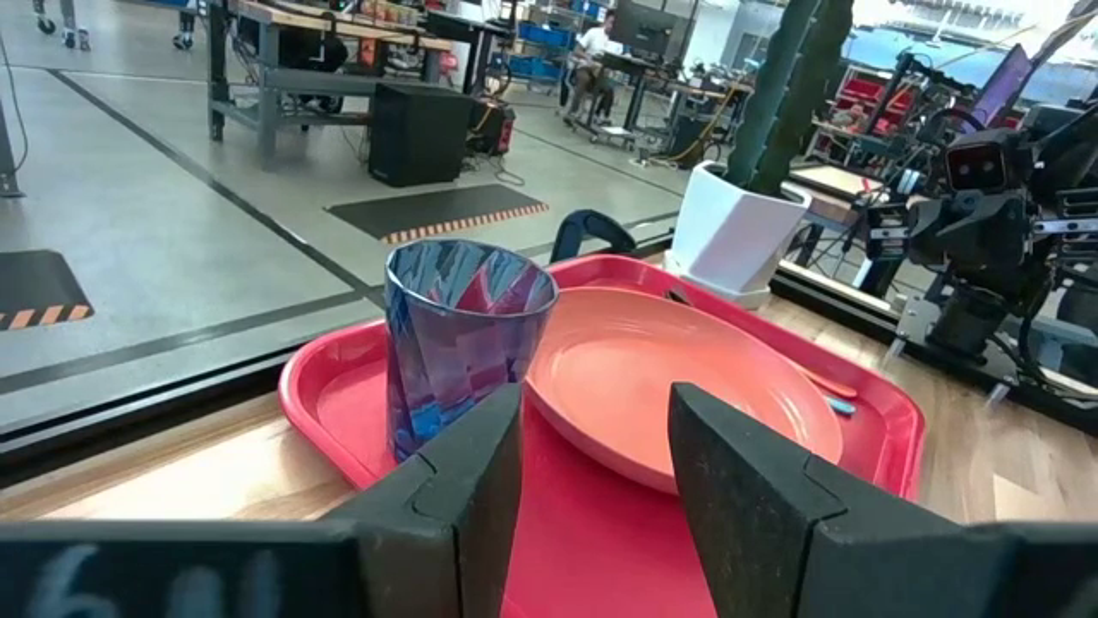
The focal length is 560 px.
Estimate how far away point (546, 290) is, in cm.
30.1
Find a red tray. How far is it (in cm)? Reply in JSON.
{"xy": [604, 558], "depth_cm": 29.4}
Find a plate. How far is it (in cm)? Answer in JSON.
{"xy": [627, 344], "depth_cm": 49.9}
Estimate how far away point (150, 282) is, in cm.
192.2
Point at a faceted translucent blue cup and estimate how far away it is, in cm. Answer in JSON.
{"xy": [470, 292], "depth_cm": 32.6}
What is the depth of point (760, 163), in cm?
58.3
